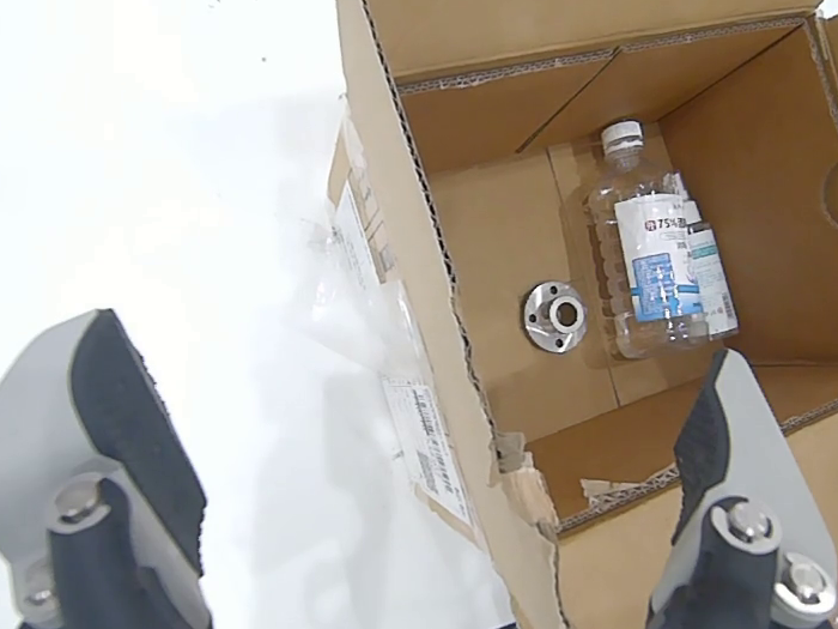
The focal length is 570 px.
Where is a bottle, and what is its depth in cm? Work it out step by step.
Location: (637, 215)
Edge pixels: (597, 245), (687, 230)
Size in pixels = √((687 - 597)² + (245 - 230)²) = 91 px
True size ≈ 6.5 cm
Distance = focal length · true size / size in pixels = 570 · 6.5 / 91 = 40.7 cm
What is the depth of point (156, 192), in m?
0.39
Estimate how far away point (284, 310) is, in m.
0.41
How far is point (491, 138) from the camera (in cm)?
39.5
